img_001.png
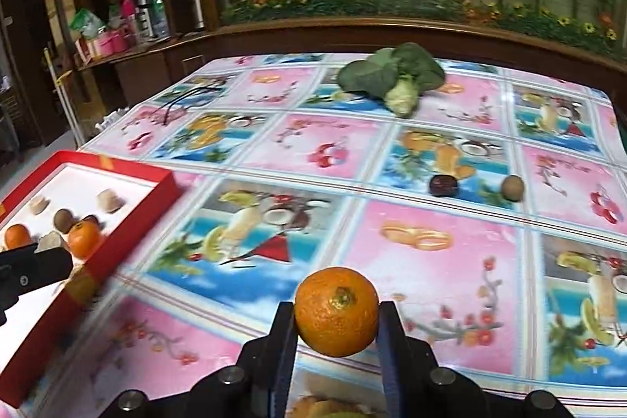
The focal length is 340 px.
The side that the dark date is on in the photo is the right.
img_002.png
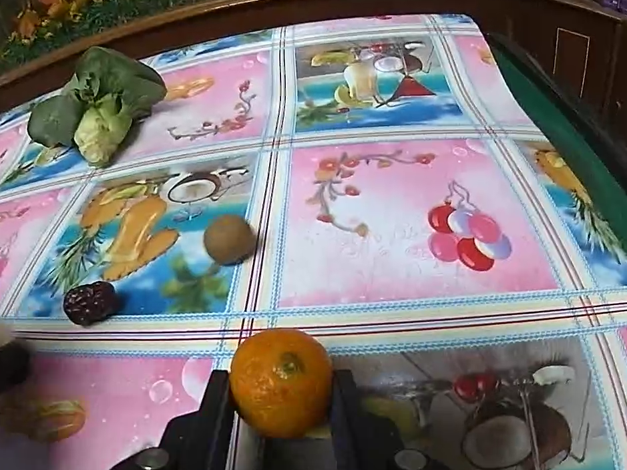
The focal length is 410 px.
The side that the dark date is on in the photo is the left.
